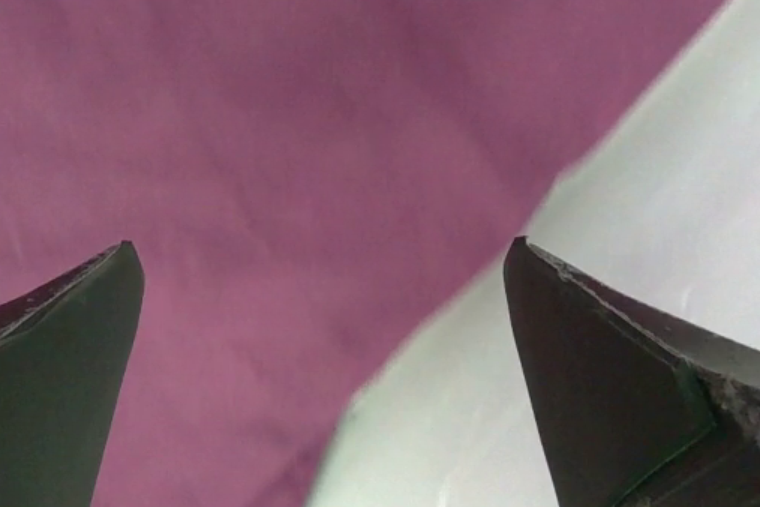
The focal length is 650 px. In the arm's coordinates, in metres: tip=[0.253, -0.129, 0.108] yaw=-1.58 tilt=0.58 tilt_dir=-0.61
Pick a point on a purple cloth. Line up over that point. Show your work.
Purple cloth: pixel (254, 45)
Spot straight below the gripper: (228, 126)
Offset right in the image ≈ 0.011 m
Offset up in the image ≈ 0.029 m
Image right, in the arm's axes = (cos(yaw), sin(yaw)) = (cos(-1.58), sin(-1.58)) = (-0.009, -1.000)
Image up, in the arm's axes = (-sin(yaw), cos(yaw)) = (1.000, -0.009)
Move = offset right * image right + offset up * image up = 0.011 * (-0.009, -1.000) + 0.029 * (1.000, -0.009) = (0.029, -0.011) m
New position = tip + move = (0.253, -0.129) + (0.029, -0.011) = (0.282, -0.140) m
Length of the move = sqrt(0.029^2 + (-0.011)^2) = 0.031 m
Lined up to begin with (within 0.02 m)? 0.031 >= 0.02, so no
